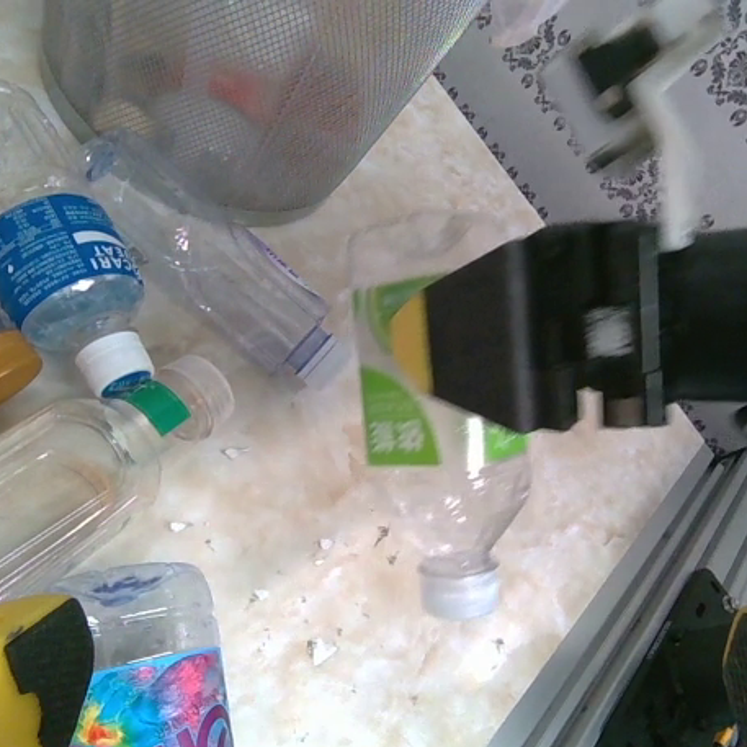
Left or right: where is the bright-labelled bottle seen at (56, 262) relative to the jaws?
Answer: left
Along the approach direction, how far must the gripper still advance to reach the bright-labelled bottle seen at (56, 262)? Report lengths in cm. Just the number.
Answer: 21.2
